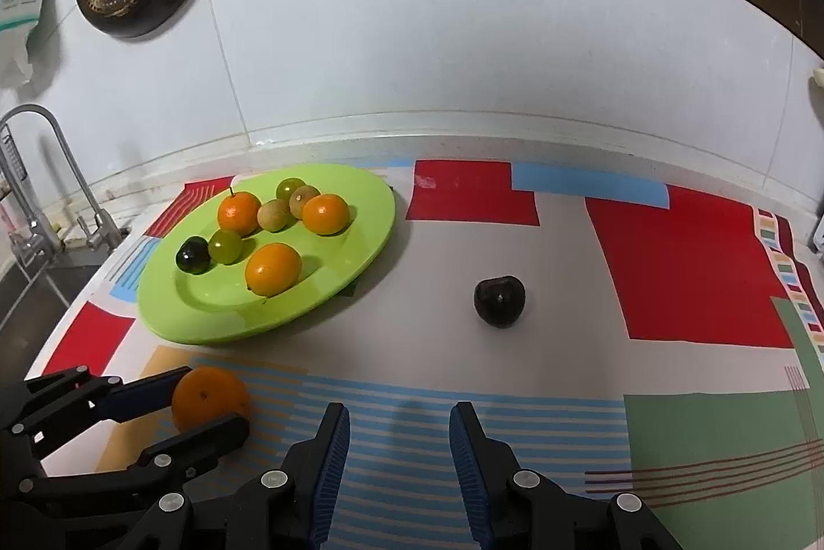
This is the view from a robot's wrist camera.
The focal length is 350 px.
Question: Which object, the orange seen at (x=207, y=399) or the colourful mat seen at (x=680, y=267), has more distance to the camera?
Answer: the colourful mat

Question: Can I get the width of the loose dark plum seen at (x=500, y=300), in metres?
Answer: 0.03 metres

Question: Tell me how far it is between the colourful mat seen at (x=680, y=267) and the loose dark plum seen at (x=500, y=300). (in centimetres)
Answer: 17 centimetres

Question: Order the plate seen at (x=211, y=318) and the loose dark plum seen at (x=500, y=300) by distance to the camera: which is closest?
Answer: the loose dark plum

